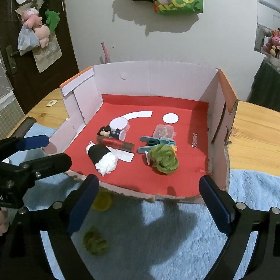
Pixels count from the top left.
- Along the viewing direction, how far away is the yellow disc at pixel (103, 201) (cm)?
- 17.0 centimeters
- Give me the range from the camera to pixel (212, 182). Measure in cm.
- 8.9 centimeters
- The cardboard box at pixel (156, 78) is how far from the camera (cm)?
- 26.9 centimeters
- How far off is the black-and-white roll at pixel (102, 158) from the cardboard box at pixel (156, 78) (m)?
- 0.191 meters
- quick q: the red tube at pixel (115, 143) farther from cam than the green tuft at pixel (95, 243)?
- yes
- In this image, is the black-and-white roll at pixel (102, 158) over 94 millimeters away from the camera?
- yes
